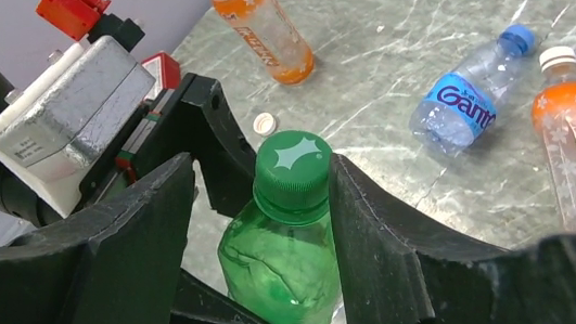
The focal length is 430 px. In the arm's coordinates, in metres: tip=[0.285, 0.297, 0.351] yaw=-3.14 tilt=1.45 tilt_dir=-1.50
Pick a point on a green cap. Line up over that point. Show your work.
Green cap: at (291, 181)
Where the gripper would land: (441, 297)
Error right in the picture ≈ 0.006 m (measured in the arm's xy plane; from this camera angle, the point appears left of the landing spot)
Error up in the picture ≈ -0.004 m
Picture right, in the arm's axes = (cos(yaw), sin(yaw)) = (cos(-3.14), sin(-3.14)) = (-1.000, -0.002)
Picture up, in the arm's axes = (-sin(yaw), cos(yaw)) = (0.002, -1.000)
Move = error right × picture right + error up × picture up = 0.006 × (-1.000, -0.002) + (-0.004) × (0.002, -1.000) = (-0.006, 0.004) m
Goal = tip + move = (0.285, 0.297) + (-0.006, 0.004) = (0.279, 0.301) m
Length of the move = √((-0.006)² + 0.004²) = 0.007 m
Lined up to begin with (within 0.02 m)? 0.007 < 0.02, so yes
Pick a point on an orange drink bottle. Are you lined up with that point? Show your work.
Orange drink bottle: at (573, 111)
Where the gripper would land: (441, 297)
Error right in the picture ≈ 0.145 m
Error up in the picture ≈ 0.129 m
Picture right, in the arm's axes = (cos(yaw), sin(yaw)) = (cos(-3.14), sin(-3.14)) = (-1.000, -0.002)
Picture up, in the arm's axes = (-sin(yaw), cos(yaw)) = (0.002, -1.000)
Move = error right × picture right + error up × picture up = 0.145 × (-1.000, -0.002) + 0.129 × (0.002, -1.000) = (-0.145, -0.129) m
Goal = tip + move = (0.285, 0.297) + (-0.145, -0.129) = (0.140, 0.168) m
Length of the move = √((-0.145)² + (-0.129)²) = 0.194 m
Lined up (within 0.02 m)? 0.194 ≥ 0.02, so no
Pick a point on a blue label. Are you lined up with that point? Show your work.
Blue label: at (452, 91)
Where the gripper would land: (441, 297)
Error right in the picture ≈ 0.056 m
Error up in the picture ≈ 0.171 m
Picture right, in the arm's axes = (cos(yaw), sin(yaw)) = (cos(-3.14), sin(-3.14)) = (-1.000, -0.002)
Picture up, in the arm's axes = (-sin(yaw), cos(yaw)) = (0.002, -1.000)
Move = error right × picture right + error up × picture up = 0.056 × (-1.000, -0.002) + 0.171 × (0.002, -1.000) = (-0.056, -0.171) m
Goal = tip + move = (0.285, 0.297) + (-0.056, -0.171) = (0.229, 0.126) m
Length of the move = √((-0.056)² + (-0.171)²) = 0.180 m
Lined up (within 0.02 m)? 0.180 ≥ 0.02, so no
